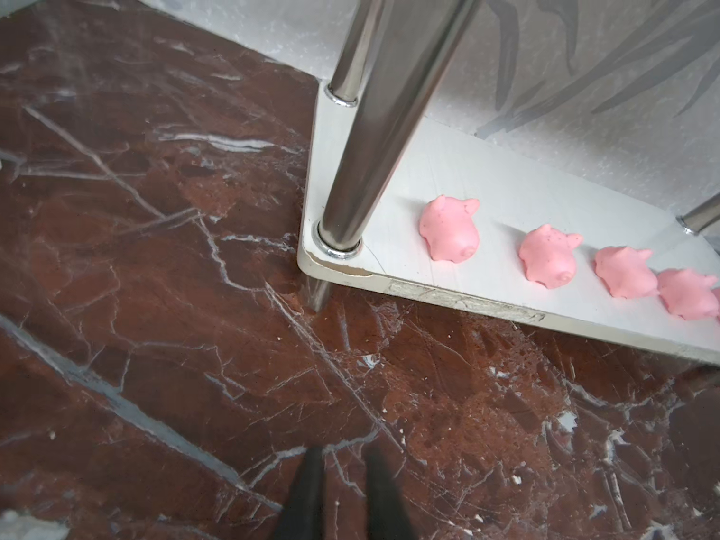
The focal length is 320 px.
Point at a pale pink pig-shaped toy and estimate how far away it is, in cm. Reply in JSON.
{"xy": [449, 232], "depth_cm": 19.4}
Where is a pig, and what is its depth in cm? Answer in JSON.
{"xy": [629, 279], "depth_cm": 24.5}
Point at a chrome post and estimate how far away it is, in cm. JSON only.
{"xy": [427, 24], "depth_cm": 10.1}
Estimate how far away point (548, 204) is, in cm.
30.9
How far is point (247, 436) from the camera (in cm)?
17.9
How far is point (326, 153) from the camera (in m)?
0.230
